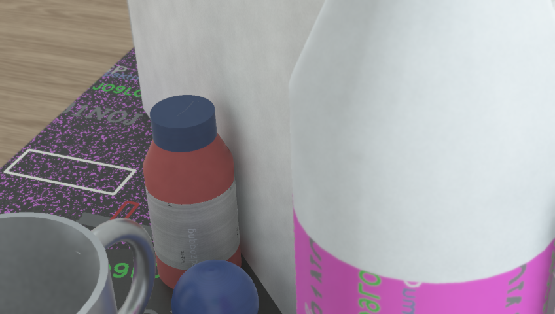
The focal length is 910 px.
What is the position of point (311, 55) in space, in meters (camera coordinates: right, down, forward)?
(0.009, -0.026, 0.229)

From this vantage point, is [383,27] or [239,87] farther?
[239,87]

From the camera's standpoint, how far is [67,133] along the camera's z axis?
1.917 feet

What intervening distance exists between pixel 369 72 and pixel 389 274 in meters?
0.053

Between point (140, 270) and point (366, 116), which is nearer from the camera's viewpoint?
point (366, 116)

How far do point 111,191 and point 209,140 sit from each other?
132mm

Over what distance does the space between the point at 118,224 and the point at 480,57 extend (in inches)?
8.33

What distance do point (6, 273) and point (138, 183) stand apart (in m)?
0.161

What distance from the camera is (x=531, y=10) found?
0.209 metres

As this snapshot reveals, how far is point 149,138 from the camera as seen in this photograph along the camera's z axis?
57.5cm

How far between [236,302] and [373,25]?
21.5 cm

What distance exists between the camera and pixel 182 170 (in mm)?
415

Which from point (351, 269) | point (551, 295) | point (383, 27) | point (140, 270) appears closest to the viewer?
point (383, 27)

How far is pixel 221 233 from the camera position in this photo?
438mm

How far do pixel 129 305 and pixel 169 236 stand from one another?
44 mm

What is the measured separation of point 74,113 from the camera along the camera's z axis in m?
0.605

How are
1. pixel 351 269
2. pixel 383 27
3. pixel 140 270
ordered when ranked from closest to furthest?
pixel 383 27
pixel 351 269
pixel 140 270

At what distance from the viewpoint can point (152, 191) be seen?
42.7 centimetres

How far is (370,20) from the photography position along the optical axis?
0.689ft

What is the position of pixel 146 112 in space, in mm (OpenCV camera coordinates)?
(-87, -30, 600)

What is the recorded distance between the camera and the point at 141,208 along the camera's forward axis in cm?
51.3

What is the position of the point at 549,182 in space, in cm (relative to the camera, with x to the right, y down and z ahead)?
(6.7, 0.6, 22.4)

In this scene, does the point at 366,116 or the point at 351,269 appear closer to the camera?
the point at 366,116
